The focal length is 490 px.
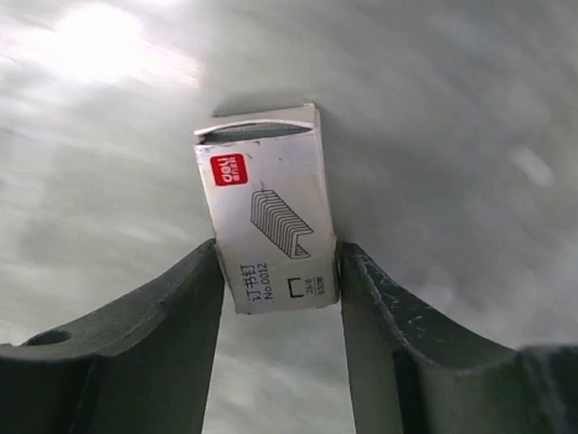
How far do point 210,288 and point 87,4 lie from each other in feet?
0.253

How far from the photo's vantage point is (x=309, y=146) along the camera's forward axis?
119mm

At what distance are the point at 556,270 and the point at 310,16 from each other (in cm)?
11.0

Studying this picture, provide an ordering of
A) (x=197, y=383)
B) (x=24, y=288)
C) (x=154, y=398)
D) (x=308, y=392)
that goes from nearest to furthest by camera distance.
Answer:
(x=154, y=398) → (x=197, y=383) → (x=24, y=288) → (x=308, y=392)

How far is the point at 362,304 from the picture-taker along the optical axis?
100mm

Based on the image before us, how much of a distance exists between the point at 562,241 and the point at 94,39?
0.146 m

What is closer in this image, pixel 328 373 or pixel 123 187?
pixel 123 187

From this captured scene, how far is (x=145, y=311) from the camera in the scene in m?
0.091

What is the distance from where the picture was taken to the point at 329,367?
0.181 metres

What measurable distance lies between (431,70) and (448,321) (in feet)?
0.218

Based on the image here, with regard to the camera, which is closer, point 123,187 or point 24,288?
point 123,187

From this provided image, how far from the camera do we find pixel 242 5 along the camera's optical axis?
11.6cm

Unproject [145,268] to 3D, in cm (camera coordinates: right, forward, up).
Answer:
(-4.7, 16.0, -1.7)

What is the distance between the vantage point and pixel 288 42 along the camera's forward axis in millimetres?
120

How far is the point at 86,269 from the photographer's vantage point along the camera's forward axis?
16.2cm

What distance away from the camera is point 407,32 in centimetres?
11.7

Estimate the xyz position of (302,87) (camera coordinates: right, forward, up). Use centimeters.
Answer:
(0.3, 12.6, 3.4)

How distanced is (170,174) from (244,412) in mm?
107

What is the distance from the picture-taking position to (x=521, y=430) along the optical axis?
37mm

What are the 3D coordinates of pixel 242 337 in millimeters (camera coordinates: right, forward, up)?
(-16, 175, -43)

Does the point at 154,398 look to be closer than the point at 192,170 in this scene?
Yes

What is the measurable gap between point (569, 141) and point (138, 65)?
118 mm

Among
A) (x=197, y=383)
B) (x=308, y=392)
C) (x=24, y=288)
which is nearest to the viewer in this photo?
(x=197, y=383)
